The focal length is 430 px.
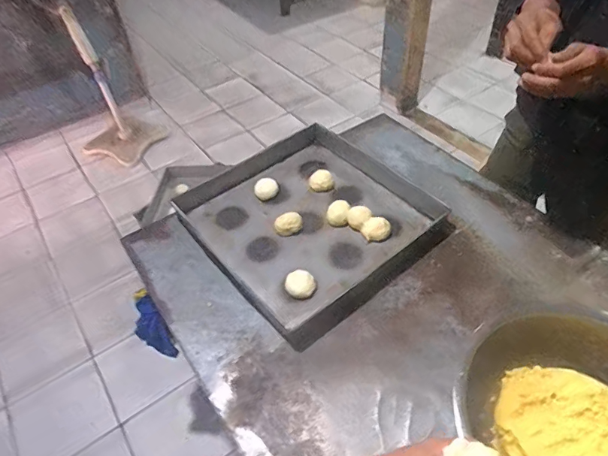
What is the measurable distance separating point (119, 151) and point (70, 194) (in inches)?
15.69

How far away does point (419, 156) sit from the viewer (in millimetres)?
1139

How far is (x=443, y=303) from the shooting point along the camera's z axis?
0.84 m

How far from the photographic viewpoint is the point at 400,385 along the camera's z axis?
73.6 centimetres

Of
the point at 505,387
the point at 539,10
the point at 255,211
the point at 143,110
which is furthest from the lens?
the point at 143,110

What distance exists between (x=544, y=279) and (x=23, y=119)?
2.48 m

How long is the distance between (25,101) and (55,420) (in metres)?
1.52

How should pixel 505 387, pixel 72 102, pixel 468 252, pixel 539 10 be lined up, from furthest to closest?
pixel 72 102, pixel 468 252, pixel 539 10, pixel 505 387

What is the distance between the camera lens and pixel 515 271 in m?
0.89

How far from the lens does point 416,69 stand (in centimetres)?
239.5

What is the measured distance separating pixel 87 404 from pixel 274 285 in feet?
3.47

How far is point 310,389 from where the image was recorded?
0.75 metres

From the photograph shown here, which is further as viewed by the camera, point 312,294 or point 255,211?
point 255,211

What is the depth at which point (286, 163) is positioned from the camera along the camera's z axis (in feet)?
3.70

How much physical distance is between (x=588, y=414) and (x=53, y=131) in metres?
2.60

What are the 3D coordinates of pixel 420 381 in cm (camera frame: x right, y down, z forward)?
(19.9, 26.2, 73.6)

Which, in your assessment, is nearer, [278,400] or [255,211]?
[278,400]

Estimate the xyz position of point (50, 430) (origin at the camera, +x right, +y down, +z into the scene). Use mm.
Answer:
(-849, 681, 1468)

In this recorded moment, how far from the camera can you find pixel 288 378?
76.8cm

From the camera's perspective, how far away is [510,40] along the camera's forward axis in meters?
0.72

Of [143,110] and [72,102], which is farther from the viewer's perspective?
[143,110]

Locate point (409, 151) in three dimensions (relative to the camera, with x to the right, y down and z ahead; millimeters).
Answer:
(282, -204, 1148)

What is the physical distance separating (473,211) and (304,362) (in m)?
0.53
